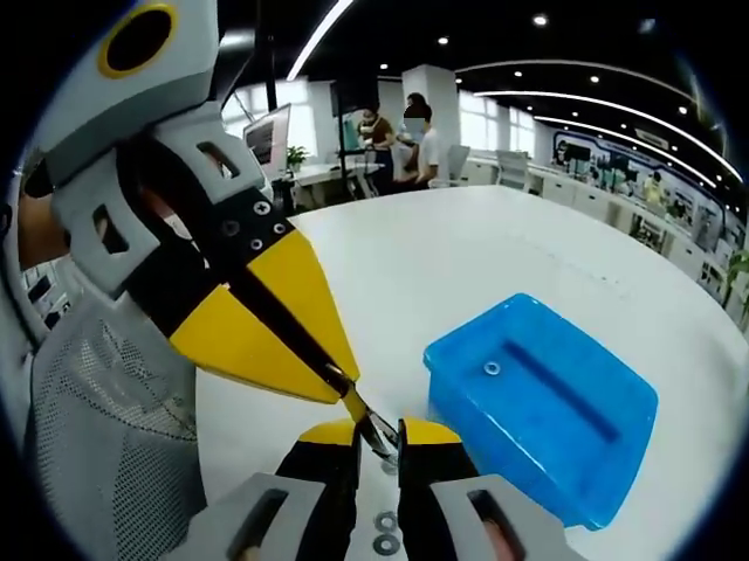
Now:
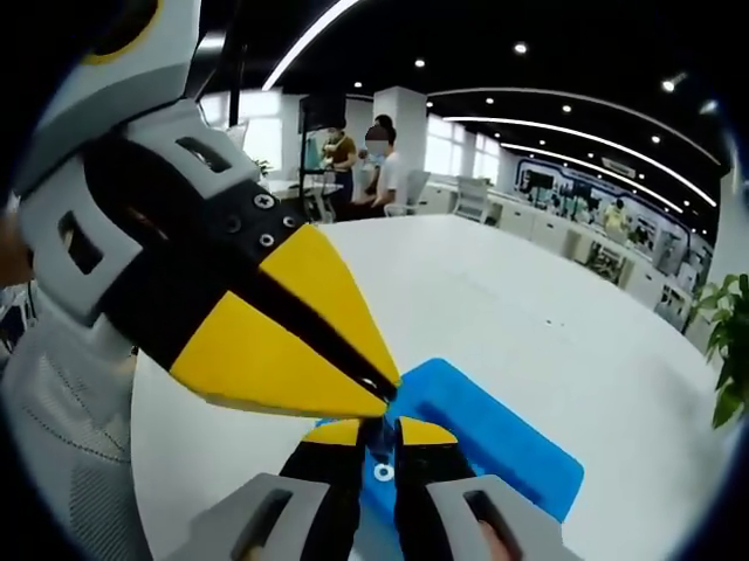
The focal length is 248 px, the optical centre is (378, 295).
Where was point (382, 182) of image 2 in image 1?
[422, 159]
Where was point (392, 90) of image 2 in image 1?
[420, 69]
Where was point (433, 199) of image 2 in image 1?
[474, 174]
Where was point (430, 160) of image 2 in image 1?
[466, 136]
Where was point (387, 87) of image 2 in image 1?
[415, 65]
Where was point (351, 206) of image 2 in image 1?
[394, 184]
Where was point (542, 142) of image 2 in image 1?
[575, 113]
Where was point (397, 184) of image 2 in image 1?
[438, 159]
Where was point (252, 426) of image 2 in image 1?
hidden
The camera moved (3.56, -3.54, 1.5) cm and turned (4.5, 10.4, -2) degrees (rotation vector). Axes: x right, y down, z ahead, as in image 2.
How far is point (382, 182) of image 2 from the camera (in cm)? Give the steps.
Match in image 1: (422, 159)
Lens distortion: too large to triangulate
Estimated depth ≈ 190.4 cm
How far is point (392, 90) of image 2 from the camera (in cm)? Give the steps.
Match in image 1: (420, 69)
Lens distortion: too large to triangulate
Estimated depth ≈ 275.6 cm
